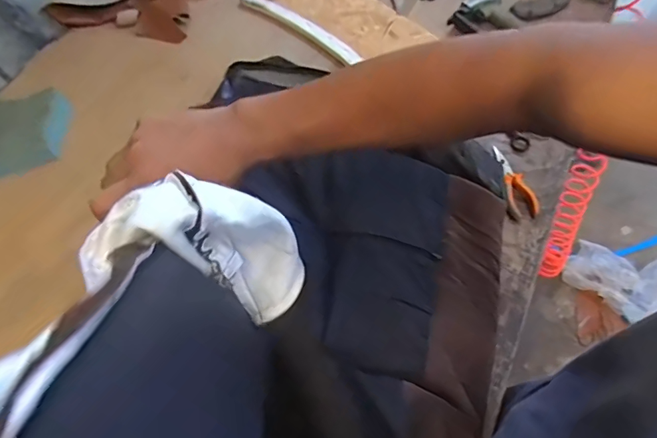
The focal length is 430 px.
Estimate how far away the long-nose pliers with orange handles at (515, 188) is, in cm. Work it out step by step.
Opposite edges: (495, 146), (514, 220)
Physical size ≈ 14.0 cm
Size in pixels = √((514 − 495)² + (220 − 146)²) = 76 px
Distance = focal length × physical size ÷ size in pixels = 430 × 14.0 ÷ 76 = 79.2 cm
